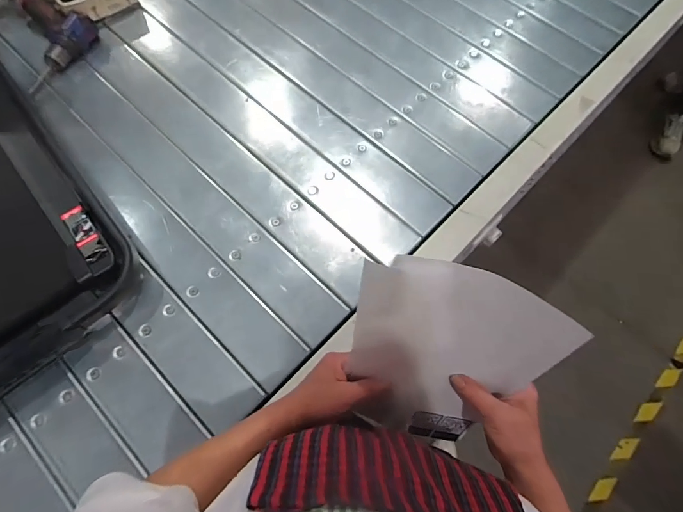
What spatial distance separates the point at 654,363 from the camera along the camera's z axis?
139.7cm

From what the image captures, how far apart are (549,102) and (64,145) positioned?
1.090 meters

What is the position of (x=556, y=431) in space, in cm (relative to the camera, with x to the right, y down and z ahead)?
(88.6, 72.4, 160.7)

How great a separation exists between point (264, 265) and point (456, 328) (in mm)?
444

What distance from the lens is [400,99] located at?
0.922 m

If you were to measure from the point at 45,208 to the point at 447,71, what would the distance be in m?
0.900

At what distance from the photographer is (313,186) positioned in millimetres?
809

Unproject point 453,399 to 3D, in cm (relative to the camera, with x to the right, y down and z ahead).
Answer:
(12.7, 16.3, 44.3)

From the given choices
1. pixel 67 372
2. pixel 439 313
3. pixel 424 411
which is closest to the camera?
pixel 439 313

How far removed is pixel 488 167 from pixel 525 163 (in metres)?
0.097

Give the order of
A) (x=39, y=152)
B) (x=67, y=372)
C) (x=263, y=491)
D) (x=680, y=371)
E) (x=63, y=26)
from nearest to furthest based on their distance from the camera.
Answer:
(x=263, y=491) → (x=67, y=372) → (x=39, y=152) → (x=63, y=26) → (x=680, y=371)

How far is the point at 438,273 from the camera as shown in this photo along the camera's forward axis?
337mm

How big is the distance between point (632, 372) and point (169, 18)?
73.59 inches

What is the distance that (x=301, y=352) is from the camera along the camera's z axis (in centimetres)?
66.8

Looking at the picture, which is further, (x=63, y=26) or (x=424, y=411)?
(x=63, y=26)

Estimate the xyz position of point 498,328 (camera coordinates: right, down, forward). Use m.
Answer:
(0.149, 0.069, 0.368)

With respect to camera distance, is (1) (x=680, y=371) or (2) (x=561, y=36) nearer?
(2) (x=561, y=36)

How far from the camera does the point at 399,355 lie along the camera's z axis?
0.412 m

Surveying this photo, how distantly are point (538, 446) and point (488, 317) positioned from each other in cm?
14.5

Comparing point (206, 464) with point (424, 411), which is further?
point (424, 411)

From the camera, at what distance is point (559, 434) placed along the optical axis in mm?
1599

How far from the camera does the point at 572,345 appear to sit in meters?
0.329

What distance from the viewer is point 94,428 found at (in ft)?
2.026
